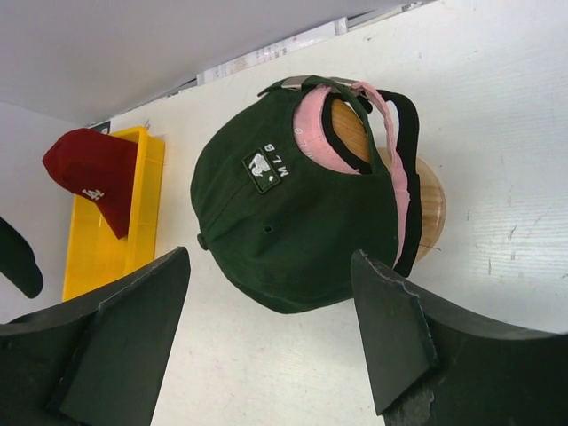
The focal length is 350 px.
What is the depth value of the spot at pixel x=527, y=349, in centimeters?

4.4 cm

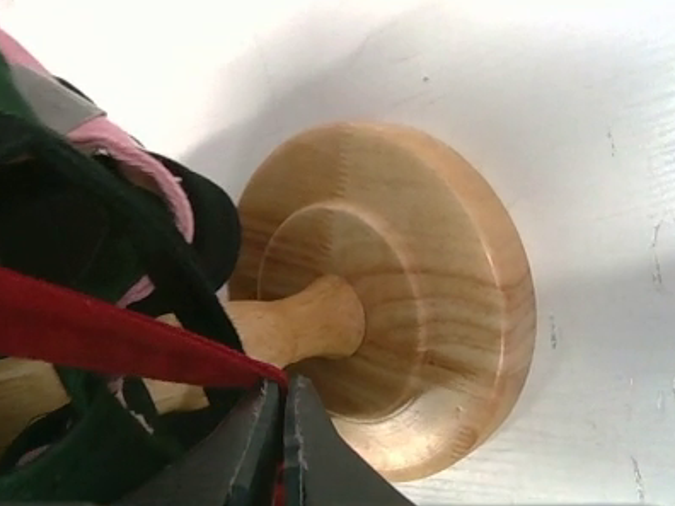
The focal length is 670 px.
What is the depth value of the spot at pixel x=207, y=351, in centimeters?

14.1 cm

